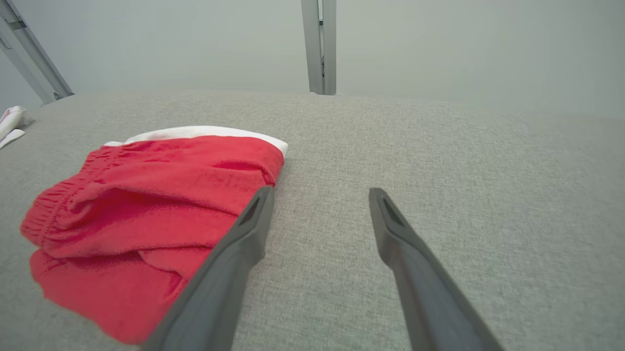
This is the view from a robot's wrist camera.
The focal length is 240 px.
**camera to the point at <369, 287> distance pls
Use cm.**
Its depth is about 14.4 centimeters.

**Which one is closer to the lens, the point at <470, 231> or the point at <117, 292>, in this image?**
The point at <117, 292> is nearer.

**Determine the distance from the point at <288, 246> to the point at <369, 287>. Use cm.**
Around 5.9 centimeters.

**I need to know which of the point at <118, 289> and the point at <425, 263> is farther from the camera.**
The point at <118, 289> lies farther out.

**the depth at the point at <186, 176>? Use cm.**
Roughly 15.3 centimeters.

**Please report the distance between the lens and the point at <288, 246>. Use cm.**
About 16.6 centimeters.

